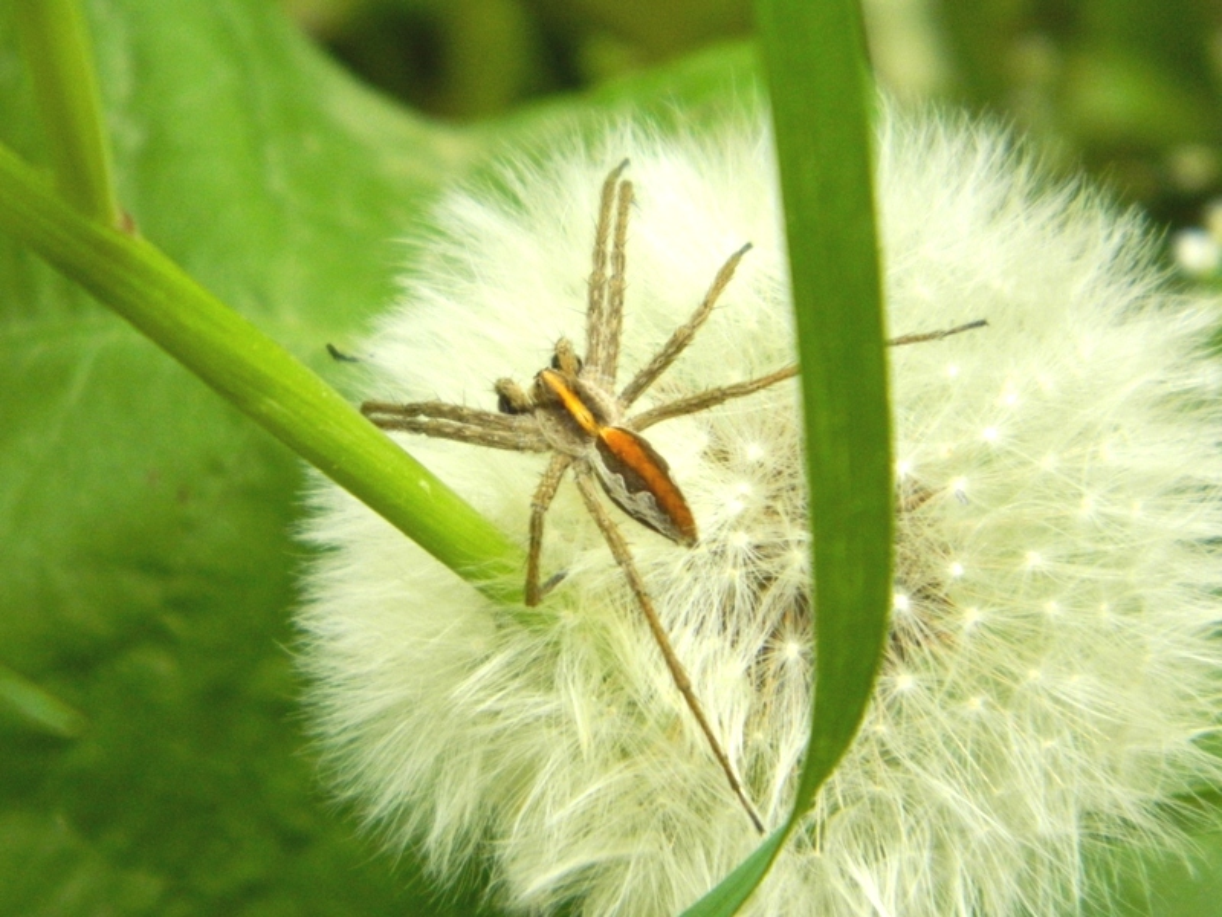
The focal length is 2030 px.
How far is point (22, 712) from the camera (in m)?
0.12
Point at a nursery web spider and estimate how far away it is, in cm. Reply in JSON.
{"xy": [604, 427], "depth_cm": 10.5}
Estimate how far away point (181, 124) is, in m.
0.14
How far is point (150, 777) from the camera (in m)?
0.12
